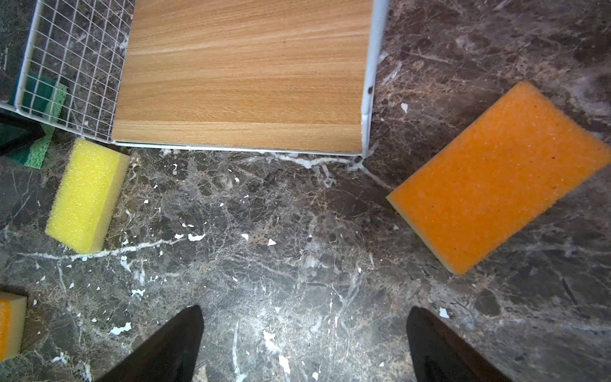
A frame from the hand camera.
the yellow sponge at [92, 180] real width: 7cm
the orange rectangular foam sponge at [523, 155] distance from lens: 14cm
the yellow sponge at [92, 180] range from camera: 25cm
